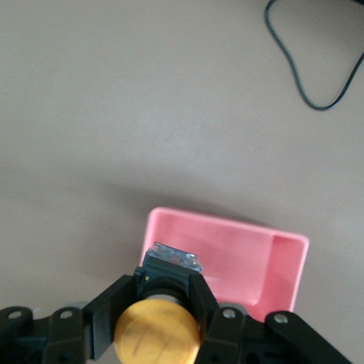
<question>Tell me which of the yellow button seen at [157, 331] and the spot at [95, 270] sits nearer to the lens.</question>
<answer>The yellow button seen at [157, 331].</answer>
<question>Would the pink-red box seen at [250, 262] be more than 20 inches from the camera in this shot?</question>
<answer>Nope.</answer>
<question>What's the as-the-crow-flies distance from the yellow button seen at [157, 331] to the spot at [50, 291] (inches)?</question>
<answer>10.1 inches.</answer>
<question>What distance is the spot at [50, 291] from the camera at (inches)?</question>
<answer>13.2 inches.</answer>
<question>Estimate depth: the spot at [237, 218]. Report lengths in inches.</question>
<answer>12.9 inches.</answer>
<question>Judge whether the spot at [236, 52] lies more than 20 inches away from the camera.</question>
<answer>Nope.</answer>
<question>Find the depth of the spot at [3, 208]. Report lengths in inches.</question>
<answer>13.0 inches.</answer>
